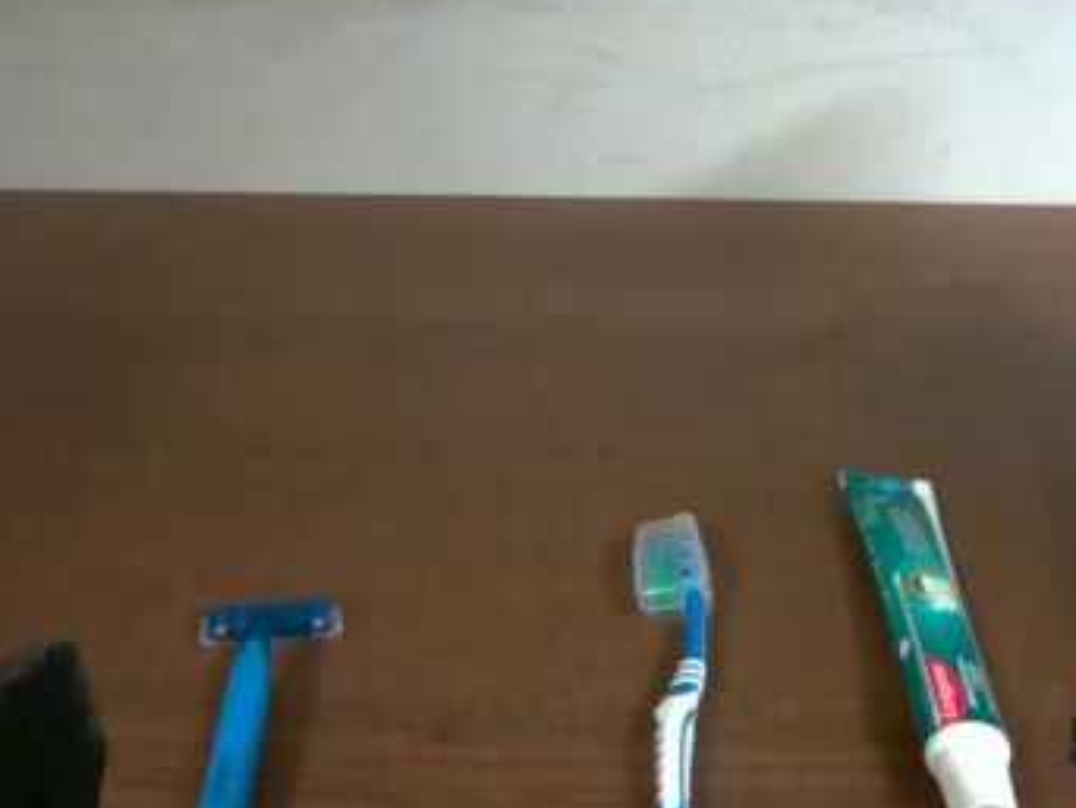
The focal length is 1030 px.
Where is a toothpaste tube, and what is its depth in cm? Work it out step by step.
Position in the image: (923, 642)
Edges: (900, 663), (972, 641)
Size in pixels = √((972 - 900)² + (663 - 641)²) = 75 px
Actual size ≈ 2.2 cm
Distance from the camera = focal length · actual size / size in pixels = 1030 · 2.2 / 75 = 30.2 cm
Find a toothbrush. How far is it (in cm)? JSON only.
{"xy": [684, 690], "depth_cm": 29.5}
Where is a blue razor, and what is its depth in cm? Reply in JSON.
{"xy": [246, 724], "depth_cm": 28.5}
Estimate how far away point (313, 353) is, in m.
0.48
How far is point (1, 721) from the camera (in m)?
0.08
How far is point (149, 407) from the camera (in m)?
0.44
